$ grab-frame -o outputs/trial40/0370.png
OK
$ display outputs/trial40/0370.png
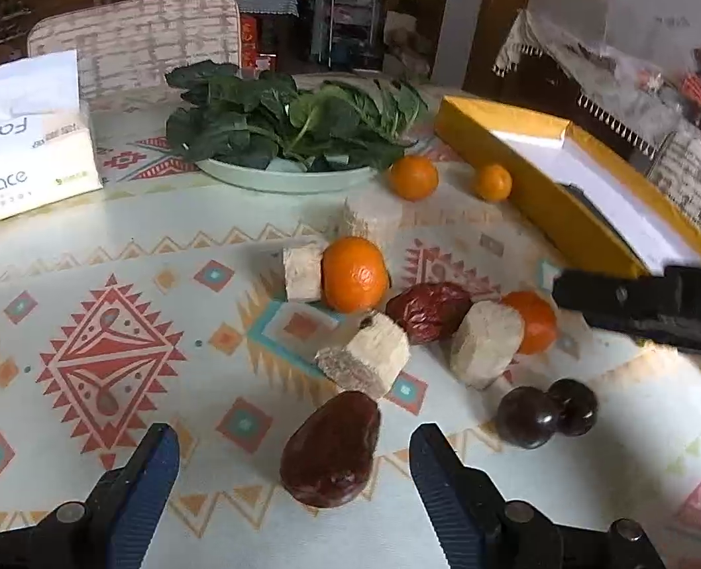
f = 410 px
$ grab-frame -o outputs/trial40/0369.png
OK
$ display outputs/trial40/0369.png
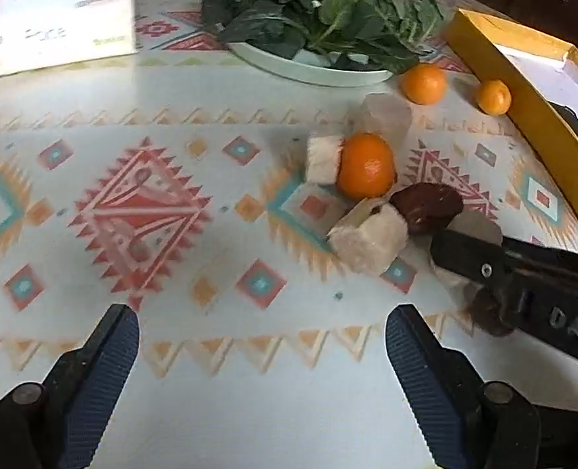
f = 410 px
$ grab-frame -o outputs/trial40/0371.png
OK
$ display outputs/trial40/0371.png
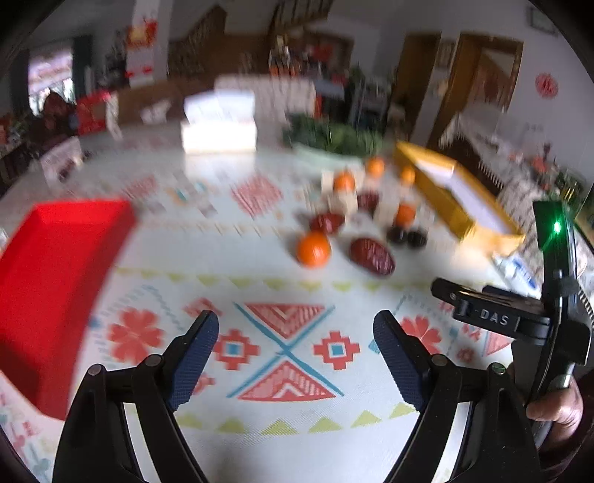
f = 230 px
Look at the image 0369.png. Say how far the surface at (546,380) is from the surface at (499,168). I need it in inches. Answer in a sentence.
The straight-line distance between the surface at (546,380) and the surface at (499,168) is 6.3 inches.

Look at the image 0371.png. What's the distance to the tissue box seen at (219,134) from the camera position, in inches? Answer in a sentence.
By my estimate, the tissue box seen at (219,134) is 13.9 inches from the camera.

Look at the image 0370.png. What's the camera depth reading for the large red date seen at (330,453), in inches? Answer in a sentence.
From the lens, the large red date seen at (330,453) is about 4.7 inches away.

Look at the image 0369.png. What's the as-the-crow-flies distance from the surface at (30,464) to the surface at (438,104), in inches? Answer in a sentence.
The direct distance between the surface at (30,464) and the surface at (438,104) works out to 13.4 inches.

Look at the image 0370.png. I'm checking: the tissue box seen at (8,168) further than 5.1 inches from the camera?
yes

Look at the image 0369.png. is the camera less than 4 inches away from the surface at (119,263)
no

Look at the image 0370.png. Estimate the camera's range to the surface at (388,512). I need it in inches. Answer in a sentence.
By my estimate, the surface at (388,512) is 5.2 inches from the camera.

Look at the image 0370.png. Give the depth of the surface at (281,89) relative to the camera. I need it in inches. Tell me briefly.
The surface at (281,89) is at a depth of 10.6 inches.

